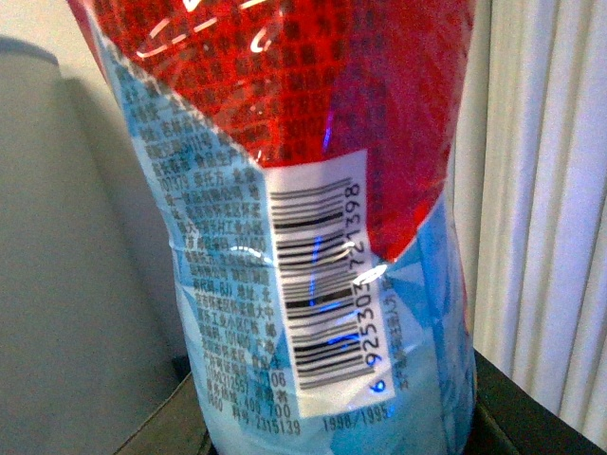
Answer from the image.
The camera's distance to the spot at pixel (182, 214) comes out to 2.6 inches.
The range from the camera to the spot at pixel (175, 123) is 2.4 inches.
Between the drink @ (285, 237) and the spot at pixel (166, 128), the distance is 1.1 inches.
The estimated depth of the spot at pixel (214, 163) from the camera is 2.4 inches.
The drink @ (285, 237) has a depth from the camera of 2.4 inches.
